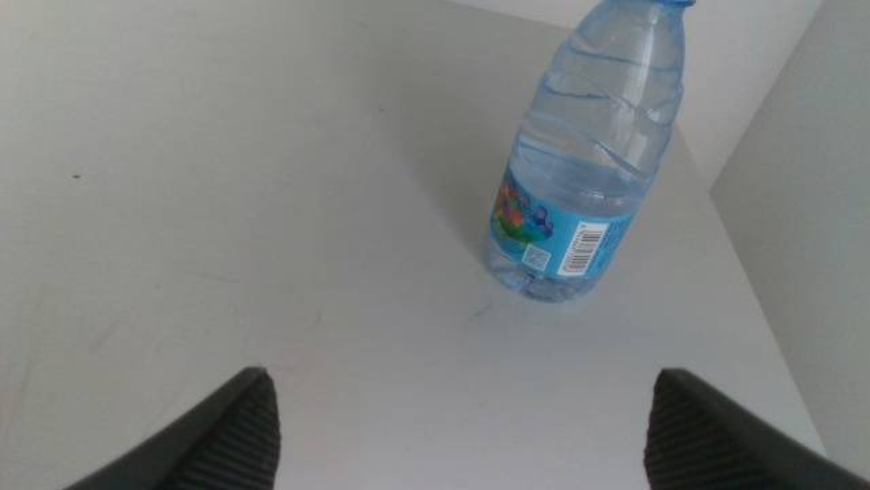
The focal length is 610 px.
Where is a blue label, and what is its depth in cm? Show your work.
Pixel: (560, 237)
Endpoints: (494, 208), (613, 252)
Span in pixels = √((613 - 494)² + (252 - 208)²) = 127 px
Physical span ≈ 5.9 cm
Distance from the camera = focal length × physical span / span in pixels = 610 × 5.9 / 127 = 28.3 cm
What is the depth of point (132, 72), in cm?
38.4
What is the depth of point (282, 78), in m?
0.415
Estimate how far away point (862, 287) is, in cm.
45.1
